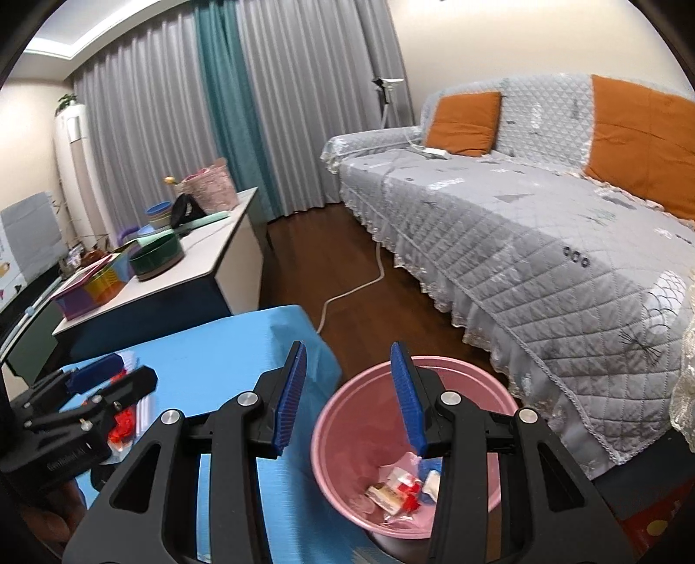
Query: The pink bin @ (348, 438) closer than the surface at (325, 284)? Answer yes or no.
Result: Yes.
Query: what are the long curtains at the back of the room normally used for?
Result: covering a window
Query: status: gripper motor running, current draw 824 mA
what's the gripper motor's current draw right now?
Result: the gripper motor is drawing 824 mA.
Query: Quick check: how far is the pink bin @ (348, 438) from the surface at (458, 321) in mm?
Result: 466 mm.
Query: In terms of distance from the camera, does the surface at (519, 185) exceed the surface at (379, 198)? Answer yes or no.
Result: No.
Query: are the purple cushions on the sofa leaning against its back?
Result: the cushions are orange, not purple
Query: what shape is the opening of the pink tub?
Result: the opening of the pink tub is round.
